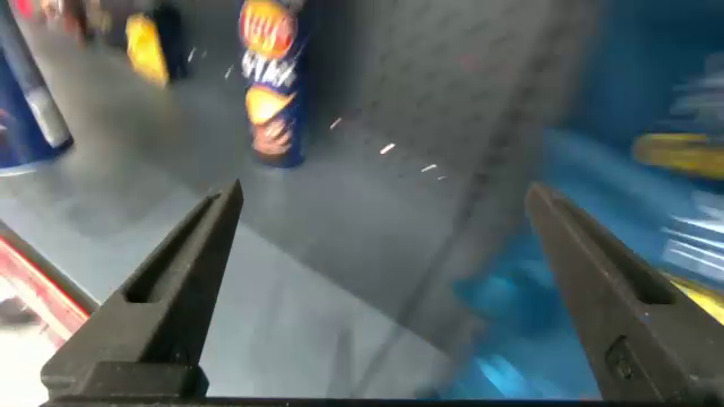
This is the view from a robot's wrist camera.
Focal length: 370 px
d(the small can at <272, 92>, pixel <421, 81>): 138 mm
farther of pixel <171, 265> and pixel <267, 46>: pixel <267, 46>
camera proximity pixel <229, 131> vs the small can at <272, 92>: the small can at <272, 92>
pixel <346, 326> camera distance: 314 mm
pixel <421, 81> distance to camera: 337 mm
pixel <65, 205> camera range: 346 mm
depth to pixel <533, 326>: 212 mm
